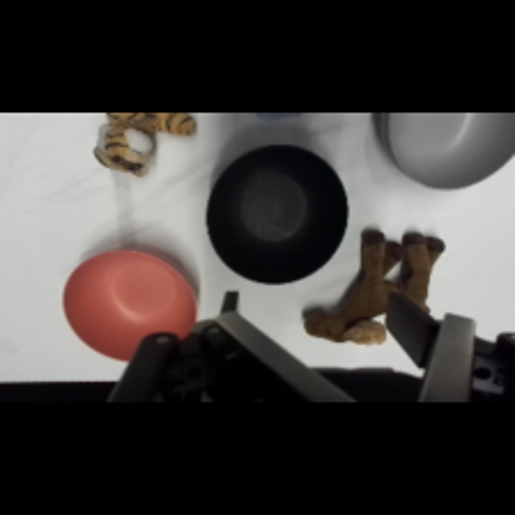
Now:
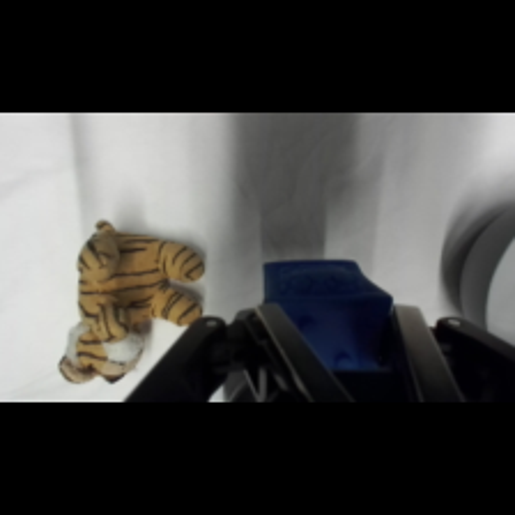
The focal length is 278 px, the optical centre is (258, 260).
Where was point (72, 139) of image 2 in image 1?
out of view
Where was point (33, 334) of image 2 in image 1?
[65, 146]
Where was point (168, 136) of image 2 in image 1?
out of view
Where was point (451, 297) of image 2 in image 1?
[376, 133]
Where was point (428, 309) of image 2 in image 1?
[360, 142]
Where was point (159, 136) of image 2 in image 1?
out of view
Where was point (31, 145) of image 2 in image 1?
out of view
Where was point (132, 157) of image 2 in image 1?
out of view
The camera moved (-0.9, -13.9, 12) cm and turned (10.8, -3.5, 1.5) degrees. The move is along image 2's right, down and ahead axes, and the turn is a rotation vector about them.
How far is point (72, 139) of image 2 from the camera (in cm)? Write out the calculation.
Same point in image 1: out of view, so can't triangulate
Depth ≈ 23.3 cm
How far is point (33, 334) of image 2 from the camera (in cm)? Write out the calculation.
Same point in image 1: (65, 146)
Lens distortion: small
Without the rotation = (65, 146) rotated by (-10.8, 3.5, -1.5) degrees = (96, 211)
Parallax in y = 211 - 334 = -123 px
Pixels from centre = 211 - 260 = -49 px
Depth = (focal length × move down - pixels from centre × move ahead) / parallax = (278 × (-13.9) - (-49) × 12) / (-123) = (-3864.2 - (-588)) / (-123) = -3276.2 / (-123) = 26.6 cm
